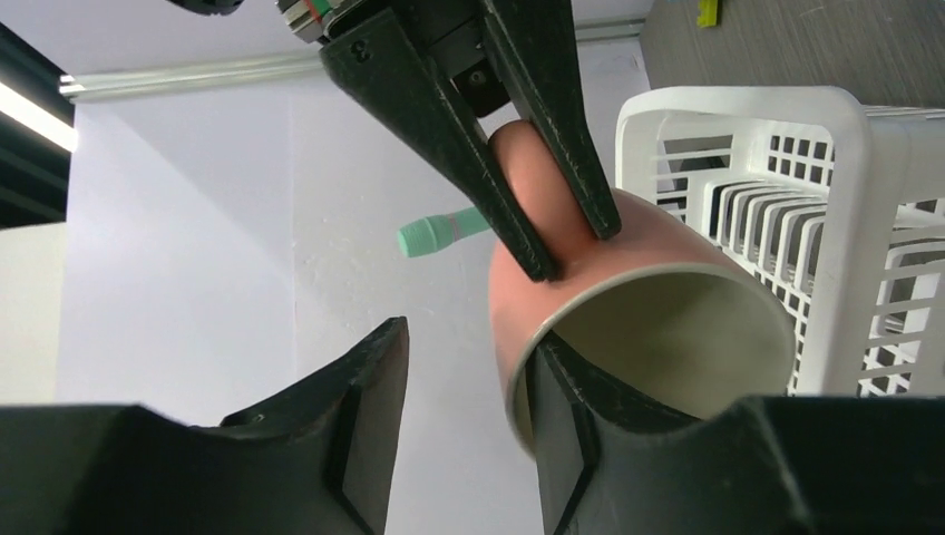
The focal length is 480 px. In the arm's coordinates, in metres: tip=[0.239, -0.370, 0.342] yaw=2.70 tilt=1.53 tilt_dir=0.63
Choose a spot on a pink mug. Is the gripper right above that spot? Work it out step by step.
Pink mug: at (654, 305)
Spot straight below the gripper: (736, 306)
Offset right in the image ~ 0.007 m, ignoring height (the point only appears left of the landing spot because of the viewpoint)
Offset up in the image ~ -0.020 m
Image right, in the arm's axes = (cos(yaw), sin(yaw)) = (cos(2.70), sin(2.70)) = (-0.904, 0.427)
Image up, in the arm's axes = (-sin(yaw), cos(yaw)) = (-0.427, -0.904)
Move = offset right * image right + offset up * image up = 0.007 * (-0.904, 0.427) + (-0.020) * (-0.427, -0.904) = (0.002, 0.021) m
Target = tip + move = (0.239, -0.370) + (0.002, 0.021) = (0.241, -0.349) m
Length of the move = sqrt(0.002**2 + 0.021**2) = 0.021 m
Lined up (within 0.02 m)? 0.021 >= 0.02, so no
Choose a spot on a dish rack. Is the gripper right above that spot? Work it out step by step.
Dish rack: at (798, 173)
Spot straight below the gripper: (736, 306)
Offset right in the image ~ 0.030 m
Offset up in the image ~ -0.299 m, ignoring height (the point only appears above the landing spot because of the viewpoint)
Image right, in the arm's axes = (cos(yaw), sin(yaw)) = (cos(2.70), sin(2.70)) = (-0.904, 0.427)
Image up, in the arm's axes = (-sin(yaw), cos(yaw)) = (-0.427, -0.904)
Move = offset right * image right + offset up * image up = 0.030 * (-0.904, 0.427) + (-0.299) * (-0.427, -0.904) = (0.101, 0.283) m
Target = tip + move = (0.239, -0.370) + (0.101, 0.283) = (0.340, -0.087) m
Length of the move = sqrt(0.101**2 + 0.283**2) = 0.300 m
Lined up (within 0.02 m)? 0.300 >= 0.02, so no
